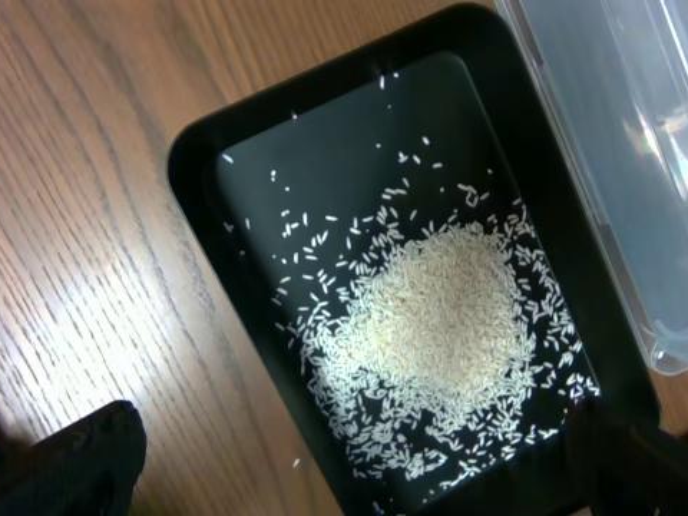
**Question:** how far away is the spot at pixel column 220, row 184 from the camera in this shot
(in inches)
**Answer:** 10.0

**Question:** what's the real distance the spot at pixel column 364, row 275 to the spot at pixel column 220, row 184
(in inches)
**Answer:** 3.7

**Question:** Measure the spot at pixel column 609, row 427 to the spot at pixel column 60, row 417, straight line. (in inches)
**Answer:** 11.0

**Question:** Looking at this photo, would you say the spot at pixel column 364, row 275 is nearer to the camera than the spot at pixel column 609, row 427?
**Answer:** no

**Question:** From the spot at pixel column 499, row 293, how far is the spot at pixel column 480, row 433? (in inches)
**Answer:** 3.5

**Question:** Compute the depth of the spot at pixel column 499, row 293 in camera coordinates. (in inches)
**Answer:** 11.0

